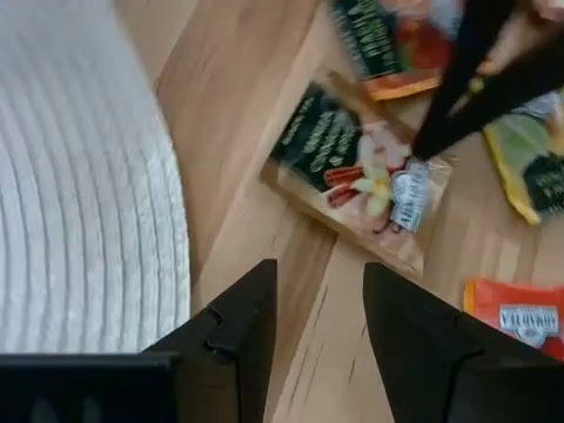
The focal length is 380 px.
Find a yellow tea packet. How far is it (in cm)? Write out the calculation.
Position in the image: (342, 168)
Edges: (288, 121), (436, 216)
Apparent size = √((436 − 288)² + (216 − 121)²) = 176 px
Actual size ≈ 7.6 cm
Depth = focal length × actual size / apparent size = 380 × 7.6 / 176 = 16.4 cm
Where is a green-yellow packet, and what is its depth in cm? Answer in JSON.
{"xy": [541, 139], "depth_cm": 18.7}
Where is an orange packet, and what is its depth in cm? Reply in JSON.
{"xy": [528, 311], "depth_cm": 17.2}
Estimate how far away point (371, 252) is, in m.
0.155
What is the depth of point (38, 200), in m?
0.122
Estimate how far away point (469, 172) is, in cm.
17.5
